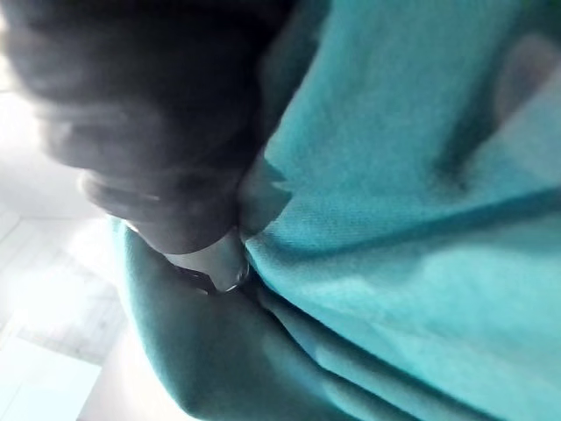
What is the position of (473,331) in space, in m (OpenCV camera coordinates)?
(0.044, 0.024, 0.058)

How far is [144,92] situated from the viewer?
0.168ft

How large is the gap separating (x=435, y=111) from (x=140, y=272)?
8.9 cm

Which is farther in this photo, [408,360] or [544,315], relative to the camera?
[408,360]

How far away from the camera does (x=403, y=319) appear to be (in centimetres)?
6.2

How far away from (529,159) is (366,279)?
0.127 ft

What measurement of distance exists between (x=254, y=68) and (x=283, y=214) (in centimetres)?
3.5

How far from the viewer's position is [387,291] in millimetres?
61

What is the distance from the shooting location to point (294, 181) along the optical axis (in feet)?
0.21

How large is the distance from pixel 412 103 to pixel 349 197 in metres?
0.03

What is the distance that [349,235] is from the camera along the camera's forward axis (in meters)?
0.06

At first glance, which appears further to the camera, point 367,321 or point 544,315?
point 367,321

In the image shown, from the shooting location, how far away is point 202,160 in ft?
0.21

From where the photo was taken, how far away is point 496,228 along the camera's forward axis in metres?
0.05

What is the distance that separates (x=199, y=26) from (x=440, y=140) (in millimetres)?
53

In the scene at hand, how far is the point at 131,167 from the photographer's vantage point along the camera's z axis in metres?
0.06

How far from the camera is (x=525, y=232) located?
4.6 centimetres

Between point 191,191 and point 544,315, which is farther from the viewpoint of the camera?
point 191,191

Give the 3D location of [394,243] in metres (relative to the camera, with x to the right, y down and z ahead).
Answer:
(0.027, 0.005, 0.060)

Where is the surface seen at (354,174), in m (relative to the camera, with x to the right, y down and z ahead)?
(0.020, -0.011, 0.066)

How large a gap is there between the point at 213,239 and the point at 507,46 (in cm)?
8.8
